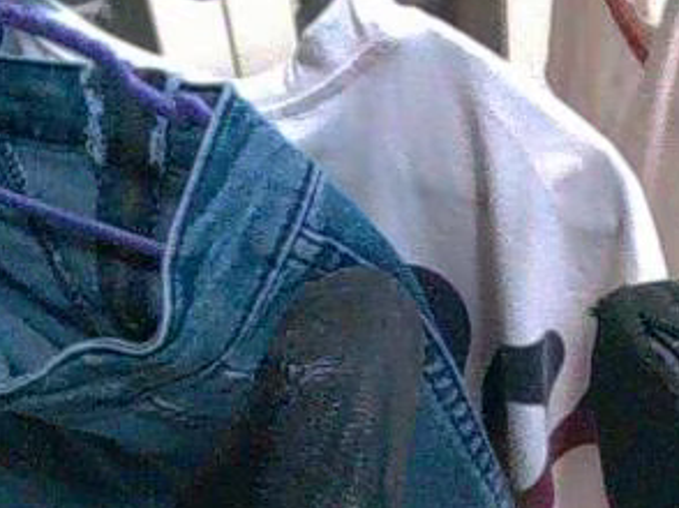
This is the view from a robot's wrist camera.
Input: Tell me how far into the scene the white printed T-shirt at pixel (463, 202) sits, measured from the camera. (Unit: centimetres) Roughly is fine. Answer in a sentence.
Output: Seen from the camera, the white printed T-shirt at pixel (463, 202) lies at a depth of 33 cm.
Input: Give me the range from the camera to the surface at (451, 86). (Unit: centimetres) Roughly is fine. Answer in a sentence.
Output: In camera coordinates, the surface at (451, 86) has a depth of 31 cm.
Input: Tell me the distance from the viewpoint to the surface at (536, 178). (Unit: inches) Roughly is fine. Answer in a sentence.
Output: The camera sees the surface at (536, 178) at a depth of 12 in.
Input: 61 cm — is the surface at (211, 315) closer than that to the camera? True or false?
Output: true
